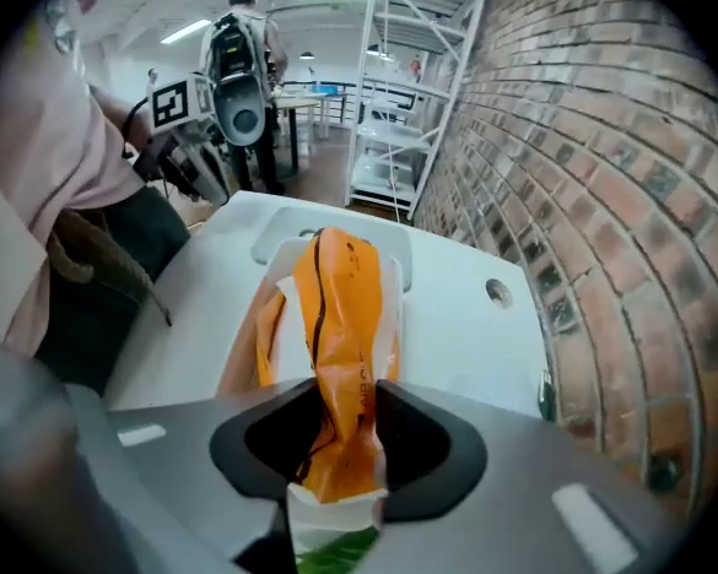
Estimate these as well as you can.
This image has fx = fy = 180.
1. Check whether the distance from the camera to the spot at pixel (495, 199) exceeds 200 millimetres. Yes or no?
yes
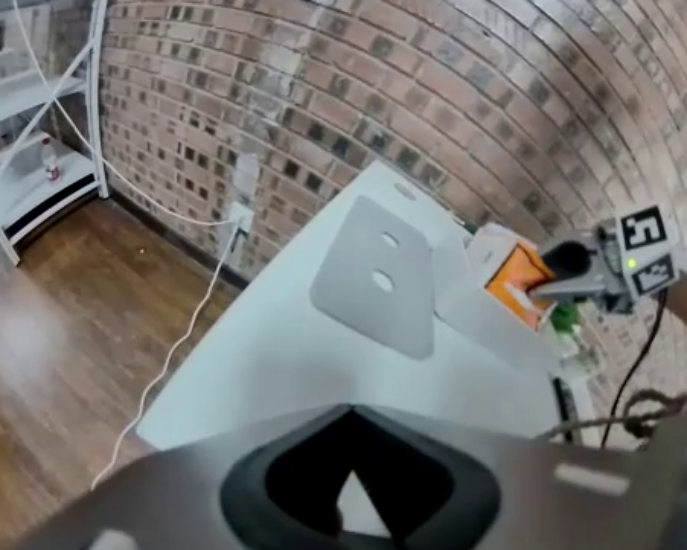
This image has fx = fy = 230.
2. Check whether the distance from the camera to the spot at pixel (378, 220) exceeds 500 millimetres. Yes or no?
no
